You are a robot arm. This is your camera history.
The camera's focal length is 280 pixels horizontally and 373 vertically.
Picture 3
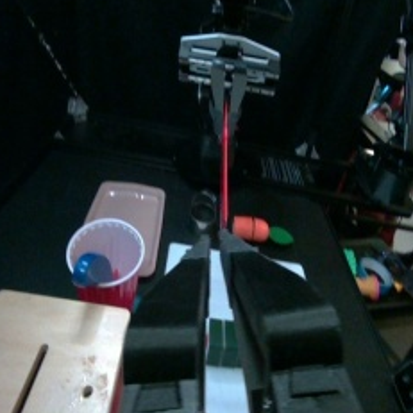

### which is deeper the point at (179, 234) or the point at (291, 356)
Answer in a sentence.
The farther one is the point at (179, 234).

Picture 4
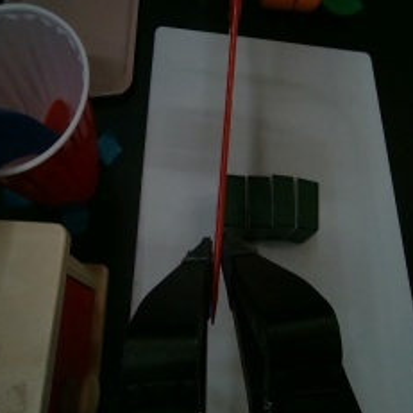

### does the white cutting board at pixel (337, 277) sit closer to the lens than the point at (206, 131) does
yes

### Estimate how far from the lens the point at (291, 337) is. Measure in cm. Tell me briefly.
7.1cm.

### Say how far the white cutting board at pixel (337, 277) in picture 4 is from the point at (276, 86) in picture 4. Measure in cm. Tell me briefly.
17.9cm or so.

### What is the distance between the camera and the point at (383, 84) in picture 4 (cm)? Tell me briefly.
Close to 34.4cm.

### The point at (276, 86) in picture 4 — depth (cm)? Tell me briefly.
33.1cm from the camera.

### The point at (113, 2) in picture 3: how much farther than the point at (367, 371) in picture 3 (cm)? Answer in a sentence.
It's 31.0cm farther away.

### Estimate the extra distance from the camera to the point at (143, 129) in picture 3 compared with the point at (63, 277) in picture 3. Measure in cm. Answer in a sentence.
The point at (143, 129) in picture 3 sits 37.2cm further back.

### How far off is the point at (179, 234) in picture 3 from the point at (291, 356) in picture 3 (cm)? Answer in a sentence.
I get 52.2cm.

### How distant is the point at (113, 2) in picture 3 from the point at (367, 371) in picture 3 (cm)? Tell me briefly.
approx 83.4cm

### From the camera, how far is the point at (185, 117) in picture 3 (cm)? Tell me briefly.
82.8cm from the camera.

